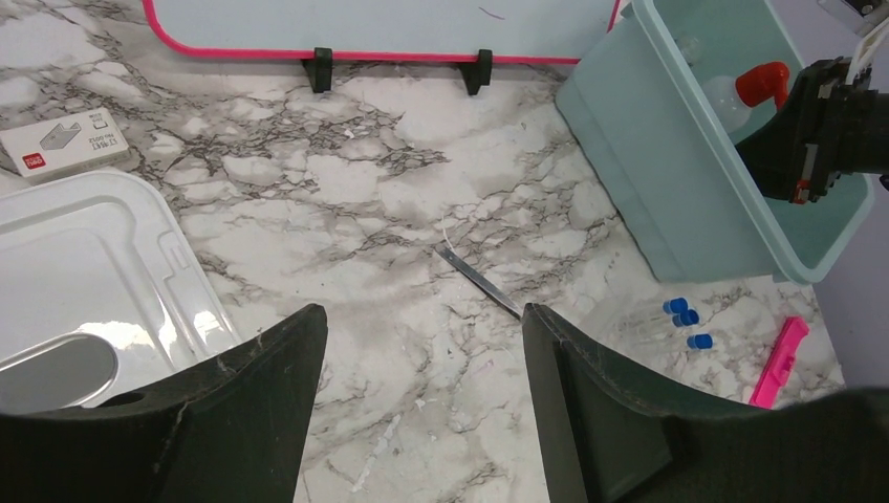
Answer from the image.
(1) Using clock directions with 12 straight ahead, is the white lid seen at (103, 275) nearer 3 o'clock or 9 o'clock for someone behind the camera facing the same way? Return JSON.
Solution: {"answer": "9 o'clock"}
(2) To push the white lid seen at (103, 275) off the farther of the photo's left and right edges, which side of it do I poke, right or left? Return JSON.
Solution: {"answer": "left"}
